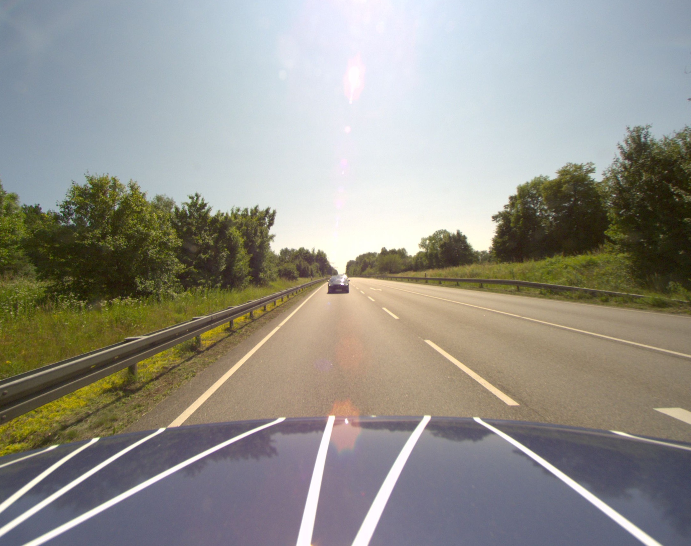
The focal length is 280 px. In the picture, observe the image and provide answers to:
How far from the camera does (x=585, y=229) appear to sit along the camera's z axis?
2843cm

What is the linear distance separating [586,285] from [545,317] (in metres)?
8.18

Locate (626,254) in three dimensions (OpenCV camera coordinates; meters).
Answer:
(13.76, -0.89, 14.67)

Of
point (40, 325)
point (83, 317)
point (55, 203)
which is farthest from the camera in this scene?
point (55, 203)

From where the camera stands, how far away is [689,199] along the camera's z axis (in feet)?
36.9

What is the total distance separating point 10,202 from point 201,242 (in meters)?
16.8

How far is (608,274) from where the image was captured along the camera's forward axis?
15.2 m

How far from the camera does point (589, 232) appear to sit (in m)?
28.0

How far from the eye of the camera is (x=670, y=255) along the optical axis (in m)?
12.3

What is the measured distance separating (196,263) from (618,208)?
69.3 feet

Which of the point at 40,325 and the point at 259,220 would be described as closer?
the point at 40,325

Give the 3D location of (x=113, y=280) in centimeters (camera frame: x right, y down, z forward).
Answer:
(-850, 30, 986)

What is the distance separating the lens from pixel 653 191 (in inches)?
519

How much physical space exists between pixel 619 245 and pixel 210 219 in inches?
859

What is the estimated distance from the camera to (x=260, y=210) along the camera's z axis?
81.9ft

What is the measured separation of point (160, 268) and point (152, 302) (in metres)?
1.79

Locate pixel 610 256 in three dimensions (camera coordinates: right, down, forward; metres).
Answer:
(15.06, -0.92, 16.95)

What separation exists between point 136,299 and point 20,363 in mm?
4991

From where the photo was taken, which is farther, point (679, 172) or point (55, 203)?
point (679, 172)

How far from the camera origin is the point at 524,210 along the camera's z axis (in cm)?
3535

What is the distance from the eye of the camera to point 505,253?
40.0m

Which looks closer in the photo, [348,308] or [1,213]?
[348,308]

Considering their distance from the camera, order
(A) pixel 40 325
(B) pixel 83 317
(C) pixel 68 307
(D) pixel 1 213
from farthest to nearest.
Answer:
(D) pixel 1 213 > (B) pixel 83 317 > (C) pixel 68 307 > (A) pixel 40 325
